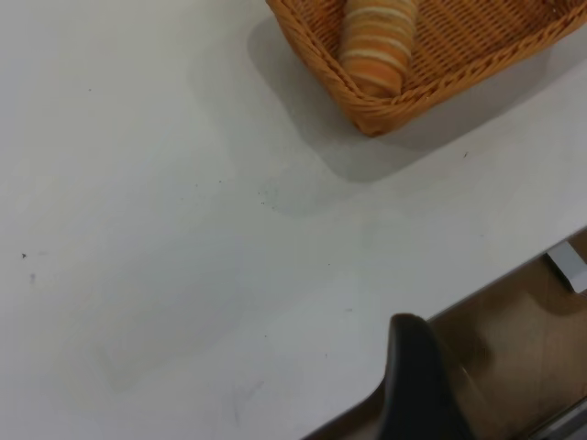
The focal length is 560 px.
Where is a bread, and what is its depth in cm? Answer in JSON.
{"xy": [378, 38], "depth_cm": 45.6}
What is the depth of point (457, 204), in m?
0.453
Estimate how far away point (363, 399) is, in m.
0.375
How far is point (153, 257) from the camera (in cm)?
42.2
